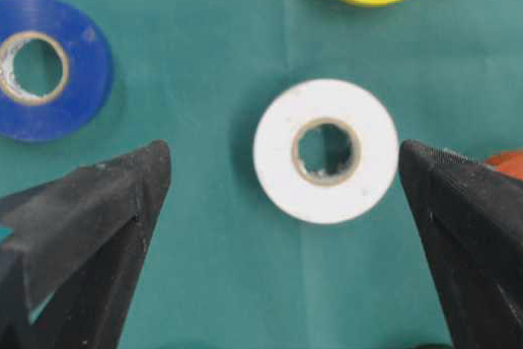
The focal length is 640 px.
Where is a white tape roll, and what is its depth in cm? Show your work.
Position in the image: (313, 197)
Edges: (321, 223), (331, 81)
Span in the image = sqrt((331 - 321)**2 + (223 - 81)**2) = 142 px
Actual span ~ 7.5 cm
Depth = focal length * actual span / span in the image = 640 * 7.5 / 142 = 33.8 cm
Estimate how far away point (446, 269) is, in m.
0.13
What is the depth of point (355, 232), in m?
0.36
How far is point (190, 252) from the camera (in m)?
0.36
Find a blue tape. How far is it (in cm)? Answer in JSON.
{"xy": [27, 12], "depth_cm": 32.8}
